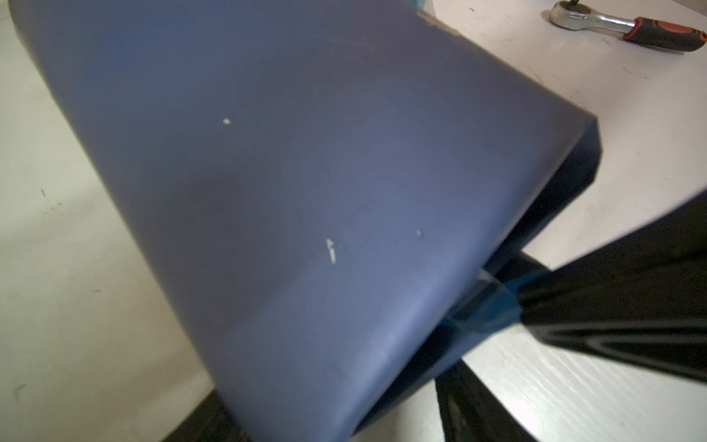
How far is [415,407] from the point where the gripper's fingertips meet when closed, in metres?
0.04

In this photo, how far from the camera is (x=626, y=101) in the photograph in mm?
216

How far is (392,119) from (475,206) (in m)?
0.04

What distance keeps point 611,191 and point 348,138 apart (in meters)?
0.20

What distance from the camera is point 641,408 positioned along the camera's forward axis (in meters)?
0.12

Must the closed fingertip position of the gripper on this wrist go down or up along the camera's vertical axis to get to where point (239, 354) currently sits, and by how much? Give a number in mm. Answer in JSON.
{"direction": "up", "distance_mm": 25}

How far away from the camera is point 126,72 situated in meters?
0.08

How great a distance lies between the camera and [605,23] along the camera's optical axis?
25.6cm

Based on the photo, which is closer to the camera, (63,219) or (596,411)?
(596,411)

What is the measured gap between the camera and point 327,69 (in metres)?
0.08

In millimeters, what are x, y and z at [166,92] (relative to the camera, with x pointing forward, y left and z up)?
(78, 59, 38)

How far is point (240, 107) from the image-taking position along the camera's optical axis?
0.251ft

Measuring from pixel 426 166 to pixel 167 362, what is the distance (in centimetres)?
13.5

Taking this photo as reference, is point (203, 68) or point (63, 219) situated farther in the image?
point (63, 219)

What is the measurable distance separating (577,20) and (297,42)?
0.33 m

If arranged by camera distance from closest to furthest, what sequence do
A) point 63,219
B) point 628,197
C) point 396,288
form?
point 396,288, point 63,219, point 628,197

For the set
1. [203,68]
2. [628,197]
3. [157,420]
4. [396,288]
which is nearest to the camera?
[396,288]

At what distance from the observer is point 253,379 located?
0.05 m

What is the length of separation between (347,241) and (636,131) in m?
0.28

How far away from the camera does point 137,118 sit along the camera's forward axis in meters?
0.07

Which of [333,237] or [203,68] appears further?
[203,68]

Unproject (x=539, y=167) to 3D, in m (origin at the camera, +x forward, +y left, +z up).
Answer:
(0.073, -0.055, 0.014)

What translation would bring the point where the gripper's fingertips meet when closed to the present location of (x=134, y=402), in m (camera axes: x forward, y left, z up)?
(0.011, 0.093, -0.022)

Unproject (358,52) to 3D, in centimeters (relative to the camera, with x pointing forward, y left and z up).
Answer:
(8.9, -0.2, 5.6)

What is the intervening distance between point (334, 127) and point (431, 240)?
4.2 cm

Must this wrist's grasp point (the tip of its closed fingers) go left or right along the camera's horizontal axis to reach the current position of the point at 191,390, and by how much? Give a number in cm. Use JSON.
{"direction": "left", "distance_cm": 7.0}

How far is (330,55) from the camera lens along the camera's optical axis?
8.7 centimetres
